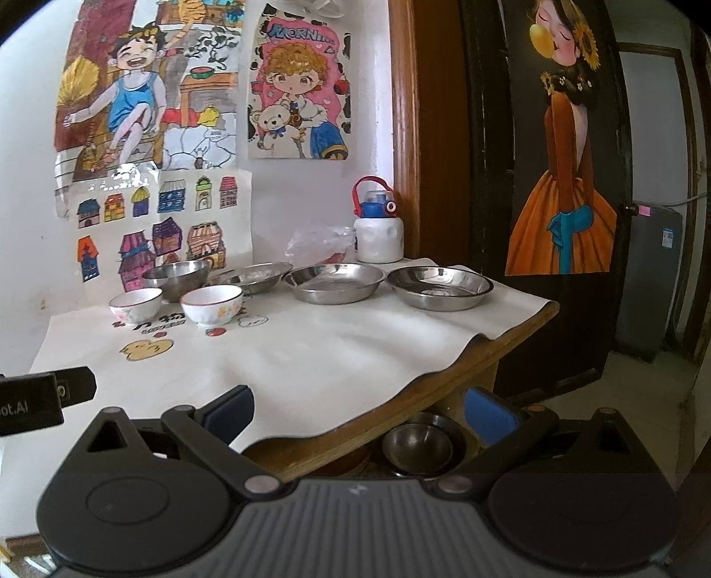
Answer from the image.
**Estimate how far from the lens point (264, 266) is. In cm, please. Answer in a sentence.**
Along the camera's viewing axis, point (264, 266) is 60.9 centimetres out.

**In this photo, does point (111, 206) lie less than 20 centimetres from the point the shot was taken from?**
no

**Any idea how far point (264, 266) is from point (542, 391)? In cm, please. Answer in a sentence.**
Measured point to point, point (264, 266) and point (542, 391) are 114.6 centimetres apart.

